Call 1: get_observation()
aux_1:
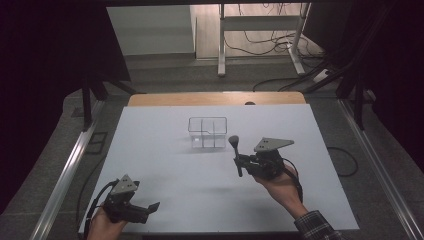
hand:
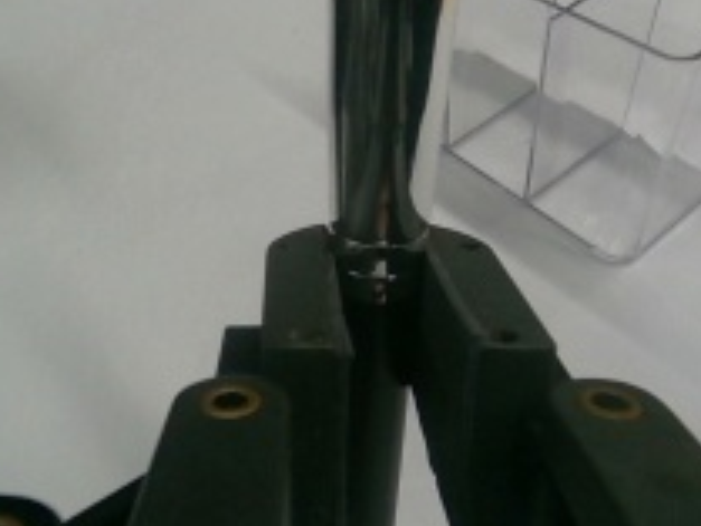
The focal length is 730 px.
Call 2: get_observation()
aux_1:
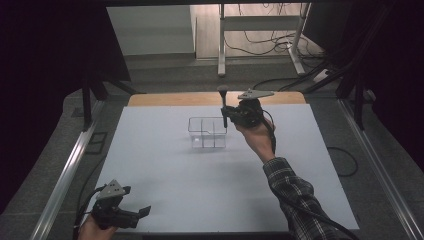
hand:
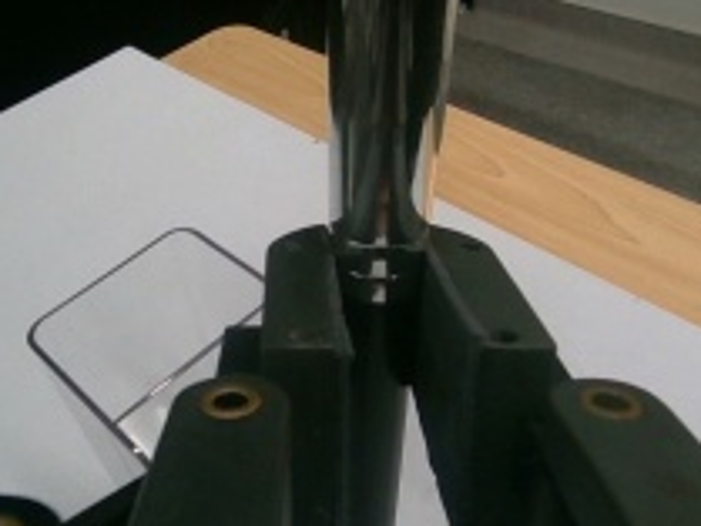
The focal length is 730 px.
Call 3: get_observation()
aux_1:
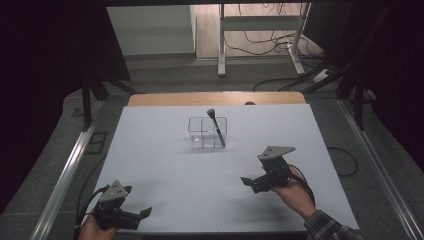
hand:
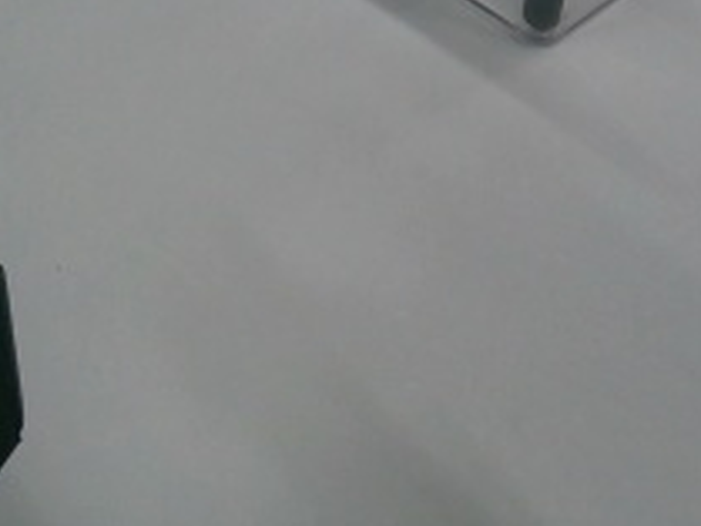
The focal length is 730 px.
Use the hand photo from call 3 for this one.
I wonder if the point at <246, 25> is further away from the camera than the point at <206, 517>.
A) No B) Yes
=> B)
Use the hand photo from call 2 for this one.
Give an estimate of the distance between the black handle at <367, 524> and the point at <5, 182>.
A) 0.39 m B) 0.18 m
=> A)
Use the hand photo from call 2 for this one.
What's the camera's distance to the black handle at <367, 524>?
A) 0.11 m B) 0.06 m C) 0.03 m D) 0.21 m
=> A)
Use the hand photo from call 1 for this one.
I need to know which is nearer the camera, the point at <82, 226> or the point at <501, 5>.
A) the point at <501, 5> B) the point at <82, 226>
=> A)
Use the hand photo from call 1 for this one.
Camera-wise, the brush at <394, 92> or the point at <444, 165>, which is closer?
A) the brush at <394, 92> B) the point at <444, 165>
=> A)
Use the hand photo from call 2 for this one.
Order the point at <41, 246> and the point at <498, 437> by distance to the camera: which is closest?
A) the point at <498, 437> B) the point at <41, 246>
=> A)
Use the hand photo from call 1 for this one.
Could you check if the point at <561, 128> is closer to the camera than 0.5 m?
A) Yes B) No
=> A)
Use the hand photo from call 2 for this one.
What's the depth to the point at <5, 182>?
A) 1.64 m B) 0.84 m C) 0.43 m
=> C)
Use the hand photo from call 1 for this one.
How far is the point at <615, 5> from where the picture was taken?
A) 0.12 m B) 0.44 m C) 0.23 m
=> C)
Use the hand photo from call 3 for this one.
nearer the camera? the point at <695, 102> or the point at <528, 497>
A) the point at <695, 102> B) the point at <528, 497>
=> B)
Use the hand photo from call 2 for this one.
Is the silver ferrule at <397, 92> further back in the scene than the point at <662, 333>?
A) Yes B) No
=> B)
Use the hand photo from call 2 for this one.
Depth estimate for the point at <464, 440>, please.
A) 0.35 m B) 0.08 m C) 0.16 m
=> B)
